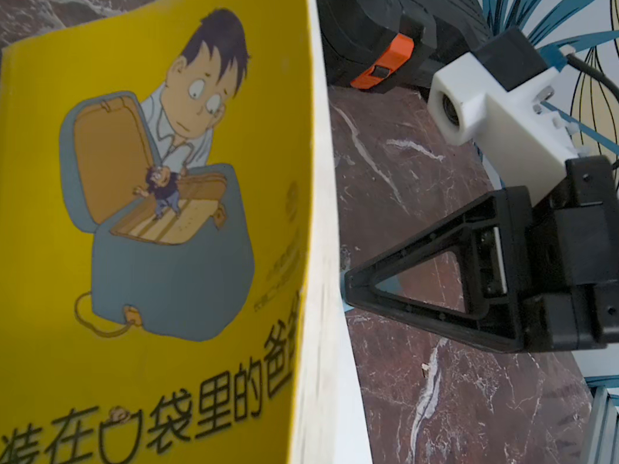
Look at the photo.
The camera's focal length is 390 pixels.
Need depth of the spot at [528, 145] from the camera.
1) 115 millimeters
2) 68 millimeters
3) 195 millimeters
3)
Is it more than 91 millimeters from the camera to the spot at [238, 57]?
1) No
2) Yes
2)
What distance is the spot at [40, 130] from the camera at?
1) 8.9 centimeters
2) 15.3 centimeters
2)
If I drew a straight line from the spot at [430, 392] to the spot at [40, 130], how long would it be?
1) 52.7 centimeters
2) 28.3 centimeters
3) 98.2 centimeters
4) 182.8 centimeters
2)
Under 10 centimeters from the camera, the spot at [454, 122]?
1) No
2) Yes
1)
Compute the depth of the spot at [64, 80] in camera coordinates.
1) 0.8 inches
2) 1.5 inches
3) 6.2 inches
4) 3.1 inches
3)
